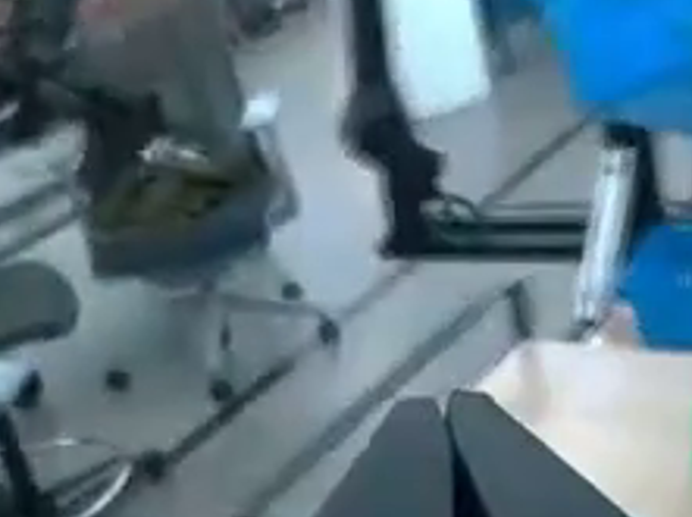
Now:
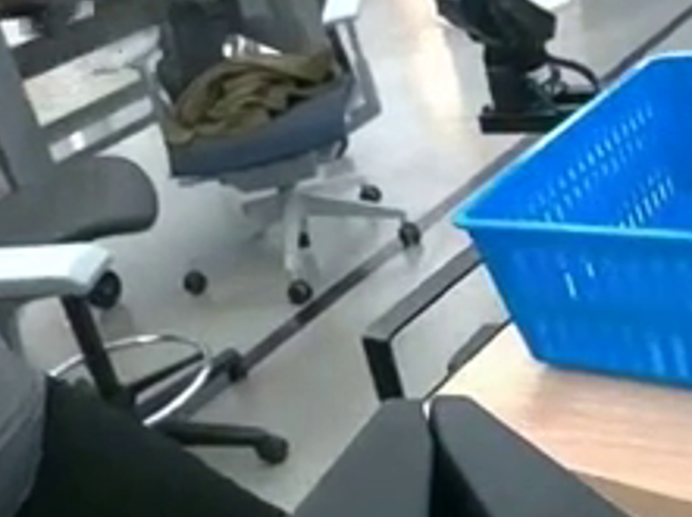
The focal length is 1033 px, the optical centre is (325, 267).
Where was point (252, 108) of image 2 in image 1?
[171, 210]
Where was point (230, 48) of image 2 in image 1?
[150, 152]
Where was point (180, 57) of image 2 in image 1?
[101, 161]
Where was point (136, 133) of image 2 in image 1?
[56, 232]
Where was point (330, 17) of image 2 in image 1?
[249, 123]
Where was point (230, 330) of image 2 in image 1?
[151, 428]
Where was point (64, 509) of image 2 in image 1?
out of view
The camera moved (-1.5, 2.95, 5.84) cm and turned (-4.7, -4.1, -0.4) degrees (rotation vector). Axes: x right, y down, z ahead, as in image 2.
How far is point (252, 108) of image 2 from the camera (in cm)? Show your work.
In image 1: (171, 210)
Lens distortion: small
Without the rotation = (171, 210) rotated by (4.7, 4.1, 0.4) degrees = (246, 124)
Shift in y = 124 - 108 = 16 px
Pixels from centre = 124 - 267 = -143 px
Depth = (focal length · move down - pixels from centre · move ahead) / shift = (1033 · 2.95 - (-143) · 5.84) / 16 = (3047.35 - (-835.12)) / 16 = 3882.47 / 16 = 242.7 cm
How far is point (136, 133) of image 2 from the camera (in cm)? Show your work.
In image 1: (56, 232)
Lens distortion: small
Without the rotation = (56, 232) rotated by (4.7, 4.1, 0.4) degrees = (133, 146)
Shift in y = 146 - 133 = 13 px
Pixels from centre = 146 - 267 = -121 px
Depth = (focal length · move down - pixels from centre · move ahead) / shift = (1033 · 2.95 - (-121) · 5.84) / 13 = (3047.35 - (-706.64)) / 13 = 3753.99 / 13 = 288.8 cm
